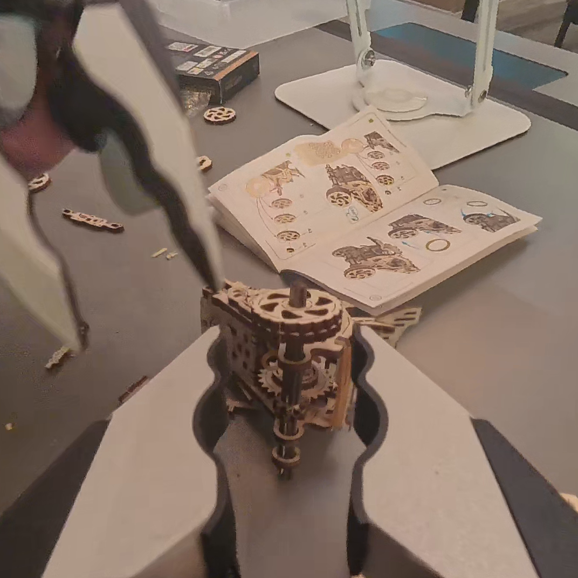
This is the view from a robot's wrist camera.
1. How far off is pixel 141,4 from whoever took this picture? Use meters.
Roughly 0.182 m from the viewpoint.
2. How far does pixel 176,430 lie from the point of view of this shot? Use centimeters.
Depth: 8.5 cm.
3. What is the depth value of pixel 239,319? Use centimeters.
Around 18.4 cm.
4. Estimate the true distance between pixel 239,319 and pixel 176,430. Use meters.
It comes to 0.100 m.
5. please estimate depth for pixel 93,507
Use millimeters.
Its depth is about 67 mm.
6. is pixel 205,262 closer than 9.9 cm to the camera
No
